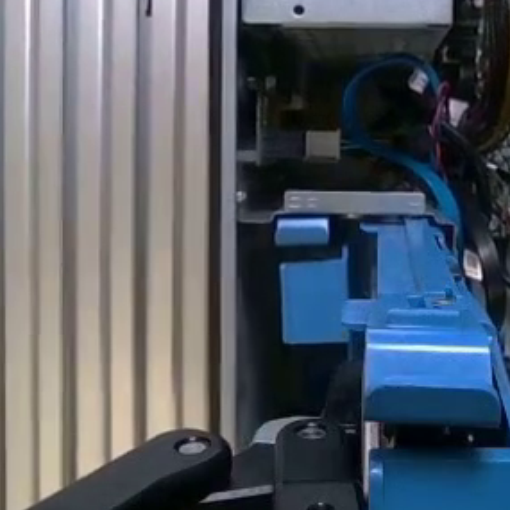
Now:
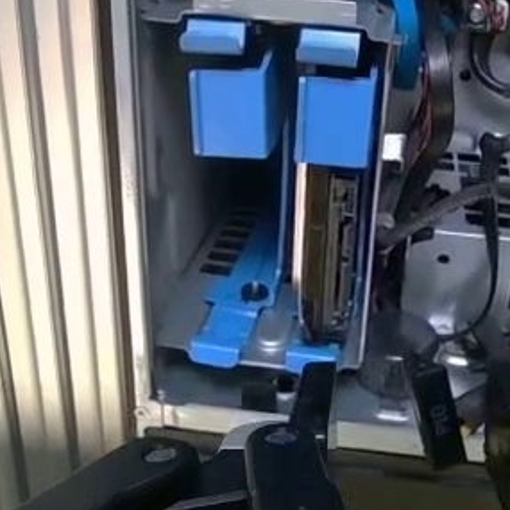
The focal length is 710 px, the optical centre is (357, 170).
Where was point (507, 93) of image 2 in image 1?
out of view
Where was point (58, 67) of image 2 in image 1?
[97, 307]
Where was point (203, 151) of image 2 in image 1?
[288, 339]
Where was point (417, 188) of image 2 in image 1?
hidden
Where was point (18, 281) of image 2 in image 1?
out of view
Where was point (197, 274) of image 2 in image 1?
hidden
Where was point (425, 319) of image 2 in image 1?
out of view
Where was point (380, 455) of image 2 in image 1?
out of view
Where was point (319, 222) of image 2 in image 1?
hidden
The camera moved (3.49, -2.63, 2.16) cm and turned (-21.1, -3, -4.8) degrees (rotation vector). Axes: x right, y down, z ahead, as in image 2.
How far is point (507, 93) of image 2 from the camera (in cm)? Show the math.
In image 1: out of view, so can't triangulate
Estimated depth ≈ 32.4 cm
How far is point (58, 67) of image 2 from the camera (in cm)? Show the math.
In image 1: (97, 307)
Lens distortion: small
Without the rotation = (97, 307) rotated by (21.1, 3, 4.8) degrees = (139, 22)
Shift in x = 139 − 58 = 81 px
Pixels from centre = 139 − 357 = -218 px
Depth = (focal length × move right − pixels from centre × move ahead) / shift = (710 × 3.49 − (-218) × 2.16) / 81 = (2477.9 − (-470.88)) / 81 = 2948.78 / 81 = 36.4 cm
